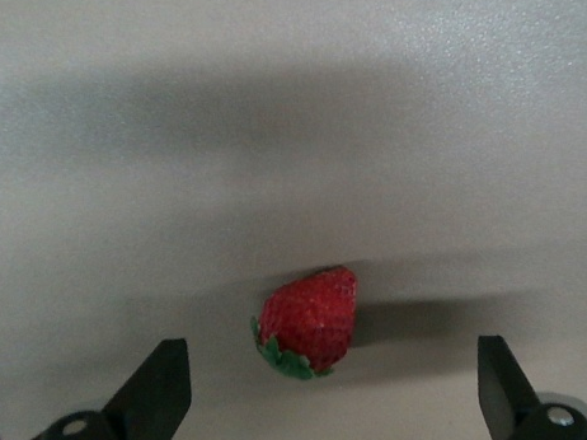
(1) Width across the strawberry, please. Use centimetres.
Solution: 3.4
(2) Give me the range from the camera to the strawberry. Use centimetres.
Solution: 15.6
